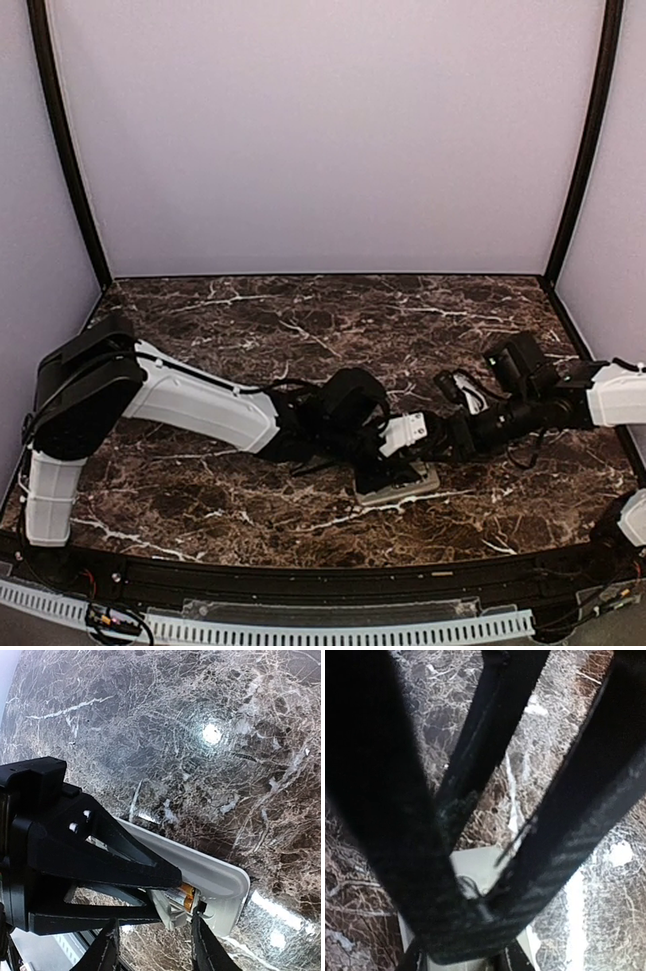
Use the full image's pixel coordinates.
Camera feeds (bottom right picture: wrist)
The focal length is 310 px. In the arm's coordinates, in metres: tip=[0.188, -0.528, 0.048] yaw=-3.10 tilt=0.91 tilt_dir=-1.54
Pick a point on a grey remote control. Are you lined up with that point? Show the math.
Grey remote control: at (478, 866)
Spot straight below the gripper: (464, 945)
Error right in the picture ≈ 0.006 m
Error up in the picture ≈ 0.033 m
Picture right, in the arm's axes = (cos(yaw), sin(yaw)) = (cos(-3.10), sin(-3.10)) = (-0.999, -0.042)
Picture up, in the arm's axes = (-sin(yaw), cos(yaw)) = (0.042, -0.999)
Move = error right × picture right + error up × picture up = 0.006 × (-0.999, -0.042) + 0.033 × (0.042, -0.999) = (-0.005, -0.033) m
New position = tip + move = (0.188, -0.528) + (-0.005, -0.033) = (0.183, -0.561) m
Length of the move = √((-0.005)² + (-0.033)²) = 0.033 m
Lined up (within 0.02 m)? 0.033 ≥ 0.02, so no
